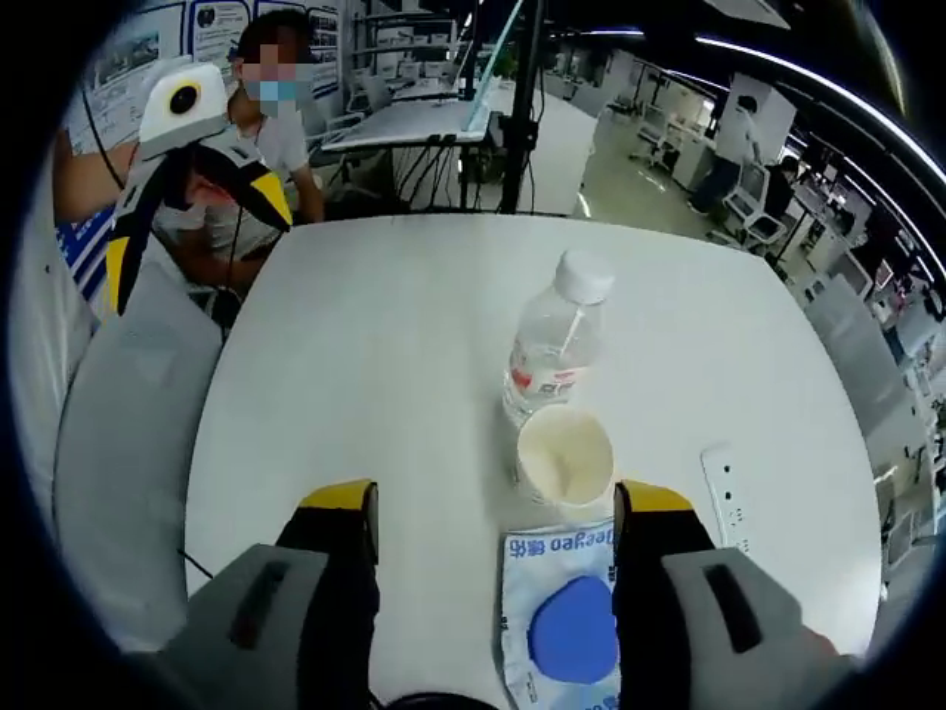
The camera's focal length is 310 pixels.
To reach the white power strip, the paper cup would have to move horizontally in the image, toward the right.
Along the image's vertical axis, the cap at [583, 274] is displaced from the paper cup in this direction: up.
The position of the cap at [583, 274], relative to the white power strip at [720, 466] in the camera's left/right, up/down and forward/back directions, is 8.6 inches left, 7.0 inches up and 4.4 inches back.
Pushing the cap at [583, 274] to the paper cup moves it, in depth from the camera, farther
